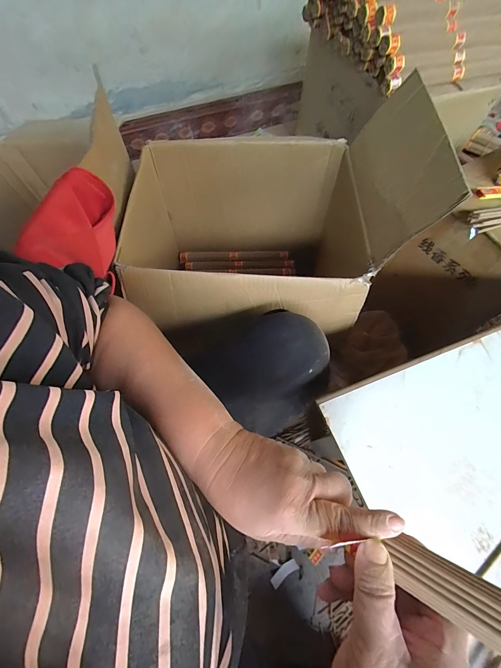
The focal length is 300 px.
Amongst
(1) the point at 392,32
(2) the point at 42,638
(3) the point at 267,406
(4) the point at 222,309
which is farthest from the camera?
(1) the point at 392,32

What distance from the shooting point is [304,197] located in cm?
73.4

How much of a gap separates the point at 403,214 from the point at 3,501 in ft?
1.673

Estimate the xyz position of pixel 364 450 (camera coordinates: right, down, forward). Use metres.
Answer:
(0.134, 0.137, 0.356)

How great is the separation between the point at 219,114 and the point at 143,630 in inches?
54.61

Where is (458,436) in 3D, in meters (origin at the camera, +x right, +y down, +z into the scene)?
(0.251, 0.124, 0.367)

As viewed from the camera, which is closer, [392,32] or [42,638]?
[42,638]

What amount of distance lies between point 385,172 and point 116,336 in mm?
496

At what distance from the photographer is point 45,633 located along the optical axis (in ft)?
0.413

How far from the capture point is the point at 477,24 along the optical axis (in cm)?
65.7

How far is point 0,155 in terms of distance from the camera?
660mm

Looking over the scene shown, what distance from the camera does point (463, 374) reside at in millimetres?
400

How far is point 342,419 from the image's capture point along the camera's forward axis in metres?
0.372

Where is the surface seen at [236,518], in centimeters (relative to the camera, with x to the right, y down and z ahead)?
(-1.0, 13.0, 21.3)

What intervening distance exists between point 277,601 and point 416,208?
0.791 metres

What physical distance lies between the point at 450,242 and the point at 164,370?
0.637 meters

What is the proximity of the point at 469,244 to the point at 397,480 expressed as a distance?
0.497 m

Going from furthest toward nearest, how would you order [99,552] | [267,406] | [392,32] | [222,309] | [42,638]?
[392,32] → [222,309] → [267,406] → [99,552] → [42,638]

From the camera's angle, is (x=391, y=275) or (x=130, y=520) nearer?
(x=130, y=520)

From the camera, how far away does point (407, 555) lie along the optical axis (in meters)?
0.185

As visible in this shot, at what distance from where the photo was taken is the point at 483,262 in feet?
1.924

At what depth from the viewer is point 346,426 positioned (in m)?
0.369
